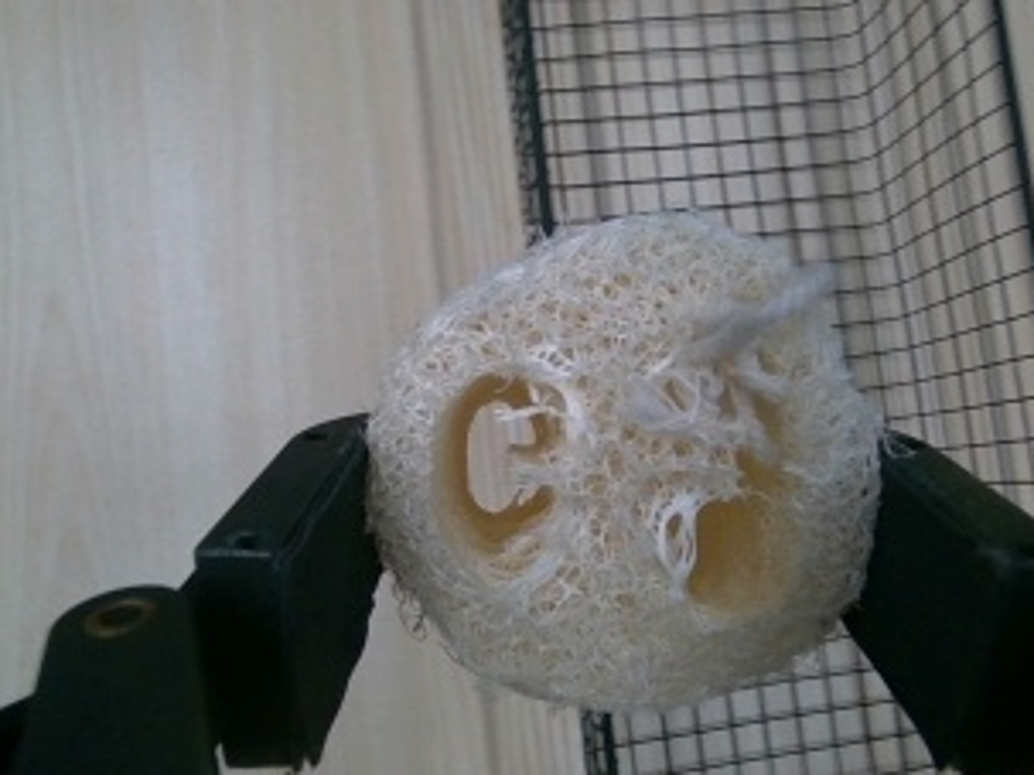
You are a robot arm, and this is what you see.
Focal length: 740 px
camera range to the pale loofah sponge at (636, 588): 3.0 inches.
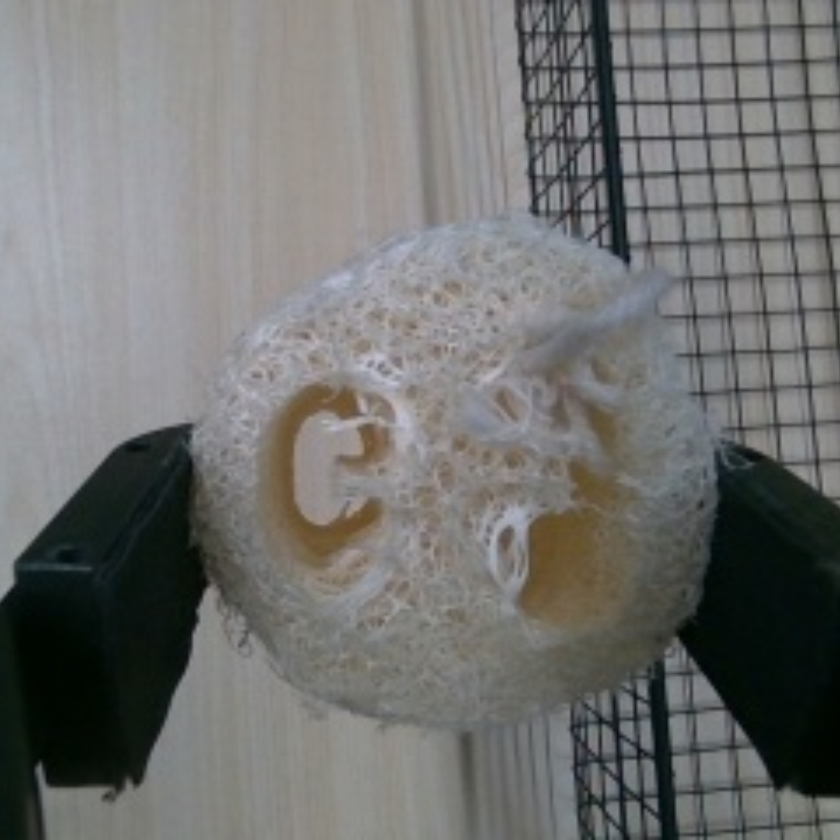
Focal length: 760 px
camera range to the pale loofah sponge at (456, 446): 2.9 inches.
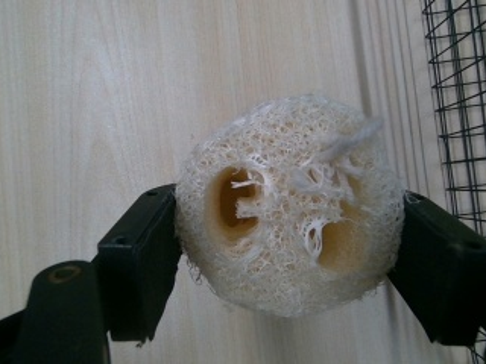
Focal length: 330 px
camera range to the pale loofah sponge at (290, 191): 2.9 inches.
